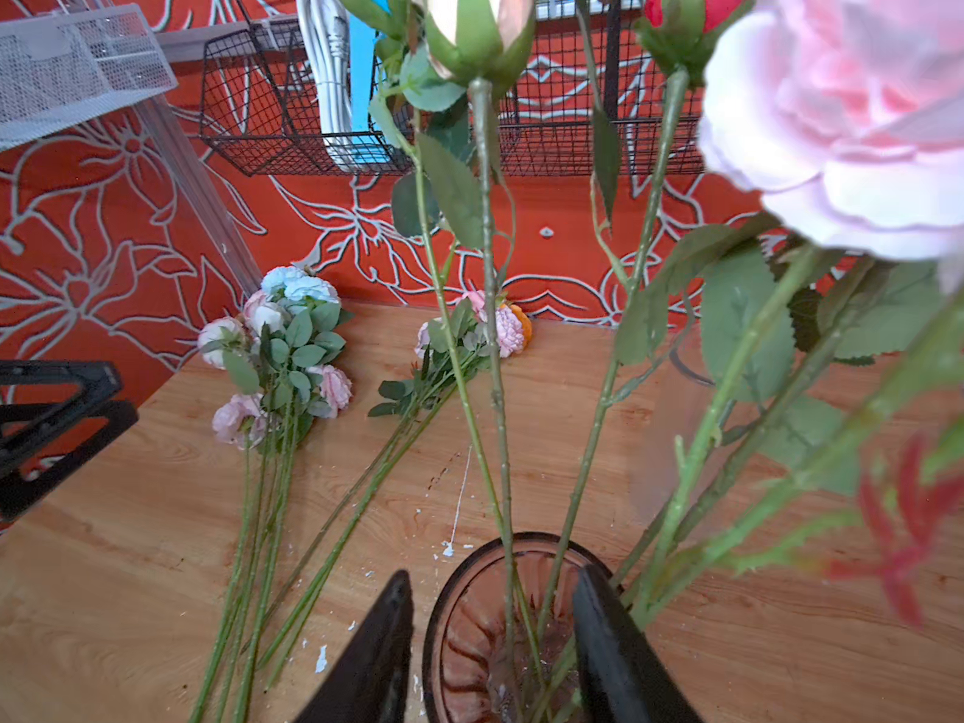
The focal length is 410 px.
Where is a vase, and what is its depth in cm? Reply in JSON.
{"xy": [471, 671], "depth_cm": 19.8}
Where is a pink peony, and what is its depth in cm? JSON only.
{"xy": [901, 117], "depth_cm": 6.2}
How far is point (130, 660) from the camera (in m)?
0.392
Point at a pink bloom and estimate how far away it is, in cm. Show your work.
Location: (231, 430)
Edges: (238, 394), (240, 449)
Span in pixels = √((240 − 238)² + (449 − 394)²) = 55 px
Actual span ≈ 6.9 cm
Depth = focal length × actual span ÷ span in pixels = 410 × 6.9 ÷ 55 = 51.4 cm
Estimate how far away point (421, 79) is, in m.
0.172
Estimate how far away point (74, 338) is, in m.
0.604
